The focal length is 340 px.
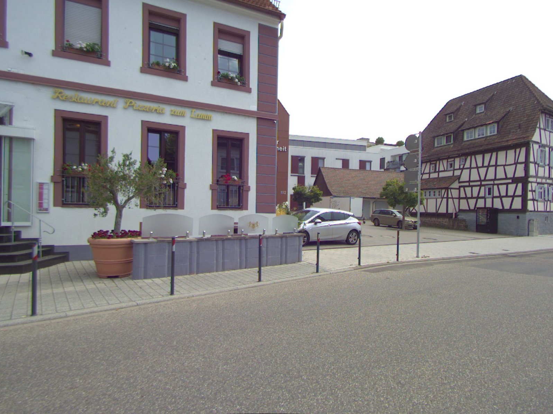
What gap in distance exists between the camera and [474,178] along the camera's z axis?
93.2 ft

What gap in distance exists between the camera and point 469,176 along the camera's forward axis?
28756 millimetres

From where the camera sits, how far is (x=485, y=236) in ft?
65.5

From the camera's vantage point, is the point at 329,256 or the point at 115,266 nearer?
the point at 115,266

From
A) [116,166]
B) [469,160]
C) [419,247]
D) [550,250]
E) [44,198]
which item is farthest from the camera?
[469,160]

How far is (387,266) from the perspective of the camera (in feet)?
30.9

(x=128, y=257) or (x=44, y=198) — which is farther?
(x=44, y=198)

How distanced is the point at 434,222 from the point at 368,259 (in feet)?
76.0

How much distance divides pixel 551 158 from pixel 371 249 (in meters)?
23.6

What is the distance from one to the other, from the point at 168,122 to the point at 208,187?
2228 millimetres

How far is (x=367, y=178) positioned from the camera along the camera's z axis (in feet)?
143

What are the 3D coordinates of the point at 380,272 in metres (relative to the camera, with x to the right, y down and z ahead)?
(2.54, 1.53, 8.39)

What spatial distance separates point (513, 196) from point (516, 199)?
0.27 meters

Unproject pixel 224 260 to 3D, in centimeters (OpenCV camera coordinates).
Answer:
(-131, 130, 856)

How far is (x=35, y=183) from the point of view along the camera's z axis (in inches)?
340

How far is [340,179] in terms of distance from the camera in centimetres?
4177

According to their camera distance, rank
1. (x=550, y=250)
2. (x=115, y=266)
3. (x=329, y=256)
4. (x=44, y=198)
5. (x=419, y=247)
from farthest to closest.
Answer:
1. (x=550, y=250)
2. (x=419, y=247)
3. (x=329, y=256)
4. (x=44, y=198)
5. (x=115, y=266)

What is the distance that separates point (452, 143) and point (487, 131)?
3.08 meters

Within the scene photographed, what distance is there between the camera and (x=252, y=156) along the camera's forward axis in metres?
11.5

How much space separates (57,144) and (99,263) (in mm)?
3830

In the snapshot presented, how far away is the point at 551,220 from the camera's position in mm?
25916

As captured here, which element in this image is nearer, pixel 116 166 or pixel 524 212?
pixel 116 166

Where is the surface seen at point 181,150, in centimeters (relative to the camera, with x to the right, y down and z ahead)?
(-290, -168, 1037)
